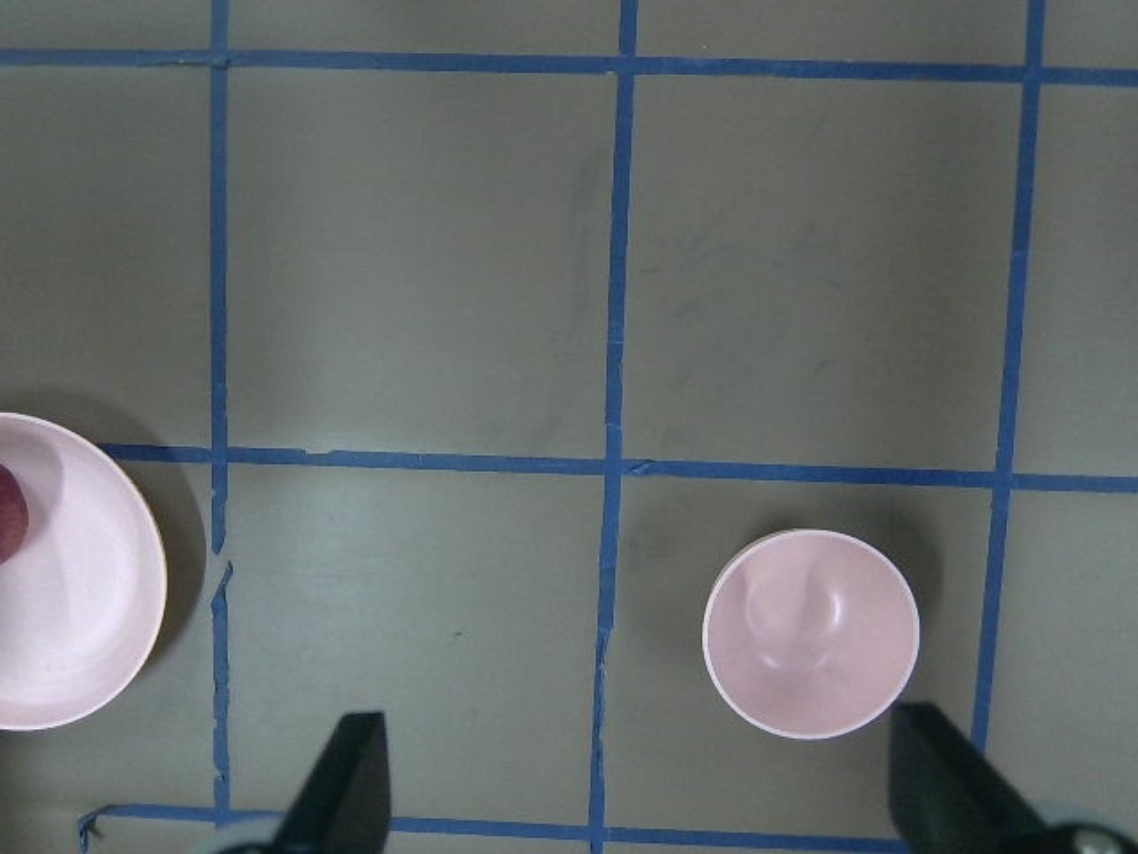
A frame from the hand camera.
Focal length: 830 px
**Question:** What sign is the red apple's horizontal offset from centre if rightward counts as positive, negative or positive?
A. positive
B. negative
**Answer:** B. negative

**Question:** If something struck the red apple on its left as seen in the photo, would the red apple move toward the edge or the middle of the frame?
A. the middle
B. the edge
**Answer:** A. the middle

